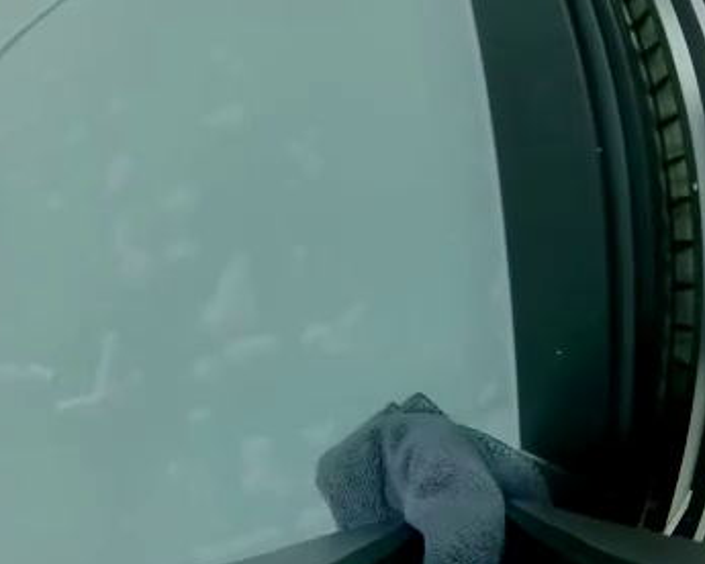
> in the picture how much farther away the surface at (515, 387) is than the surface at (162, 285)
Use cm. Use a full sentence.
The depth gap between the surface at (162, 285) and the farther surface at (515, 387) is 3.7 centimeters.
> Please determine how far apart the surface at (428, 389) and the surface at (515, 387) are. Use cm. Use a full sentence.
The surface at (515, 387) lies at a distance from the surface at (428, 389) of about 5.3 centimeters.
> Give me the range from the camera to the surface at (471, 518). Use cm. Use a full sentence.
The distance between the lens and the surface at (471, 518) is 6.9 centimeters.
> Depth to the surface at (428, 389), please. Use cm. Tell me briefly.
The surface at (428, 389) is at a depth of 12.3 centimeters.
